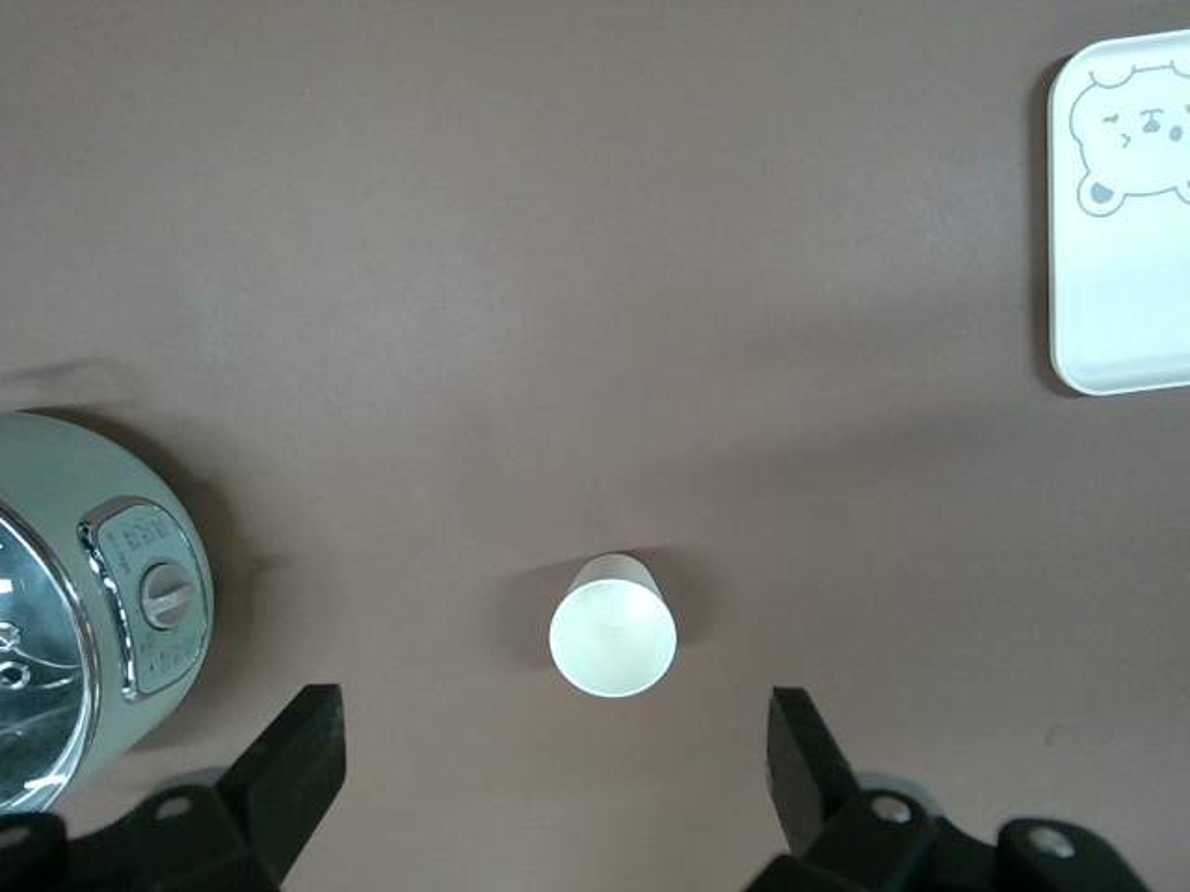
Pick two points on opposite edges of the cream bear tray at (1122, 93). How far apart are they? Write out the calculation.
Physical size ≈ 22.1 cm
Opposite edges: (1119, 39), (1119, 391)
Size in pixels = 391 - 39 = 352 px
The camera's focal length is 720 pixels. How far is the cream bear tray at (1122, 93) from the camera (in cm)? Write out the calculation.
Depth = focal length · physical size / size in pixels = 720 · 22.1 / 352 = 45.2 cm
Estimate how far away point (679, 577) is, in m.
0.517
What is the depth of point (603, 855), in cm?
55.7
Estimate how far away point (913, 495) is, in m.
0.505
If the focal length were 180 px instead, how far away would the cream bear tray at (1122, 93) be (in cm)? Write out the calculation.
Depth = focal length · physical size / size in pixels = 180 · 22.1 / 352 = 11.3 cm
